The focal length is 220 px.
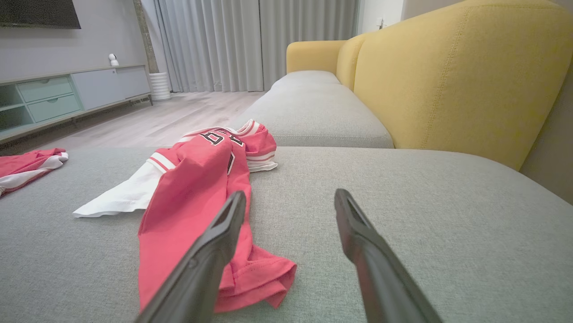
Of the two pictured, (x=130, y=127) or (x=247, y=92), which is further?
(x=247, y=92)

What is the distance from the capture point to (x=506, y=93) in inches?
19.24

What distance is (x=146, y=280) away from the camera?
171 millimetres

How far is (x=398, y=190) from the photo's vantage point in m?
0.309

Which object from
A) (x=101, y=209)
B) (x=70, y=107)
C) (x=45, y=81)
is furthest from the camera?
(x=70, y=107)

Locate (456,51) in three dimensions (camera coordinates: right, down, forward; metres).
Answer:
(0.382, -0.287, 0.481)

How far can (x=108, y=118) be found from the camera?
2.364 metres

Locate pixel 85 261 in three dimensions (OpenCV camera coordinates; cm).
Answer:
(-20.7, 8.5, 21.8)

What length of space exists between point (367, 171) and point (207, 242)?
327 millimetres

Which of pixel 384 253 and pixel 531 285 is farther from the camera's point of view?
pixel 531 285

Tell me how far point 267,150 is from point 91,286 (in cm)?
26.6

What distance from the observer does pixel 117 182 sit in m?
0.345

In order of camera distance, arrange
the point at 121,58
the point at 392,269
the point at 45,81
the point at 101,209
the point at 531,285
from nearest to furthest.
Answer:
the point at 392,269, the point at 531,285, the point at 101,209, the point at 45,81, the point at 121,58

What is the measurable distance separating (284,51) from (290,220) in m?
3.840

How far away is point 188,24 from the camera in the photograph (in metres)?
3.369

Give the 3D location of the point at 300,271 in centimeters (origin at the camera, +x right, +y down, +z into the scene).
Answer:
(1.2, 8.6, 20.5)

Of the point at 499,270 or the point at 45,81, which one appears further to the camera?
the point at 45,81

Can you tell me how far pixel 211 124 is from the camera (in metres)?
2.040

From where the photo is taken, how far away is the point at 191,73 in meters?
3.749

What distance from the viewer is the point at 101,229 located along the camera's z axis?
0.832 ft

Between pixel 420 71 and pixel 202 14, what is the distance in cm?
388.4

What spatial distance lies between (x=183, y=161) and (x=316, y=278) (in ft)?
0.595

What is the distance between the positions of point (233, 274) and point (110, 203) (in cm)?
20.5
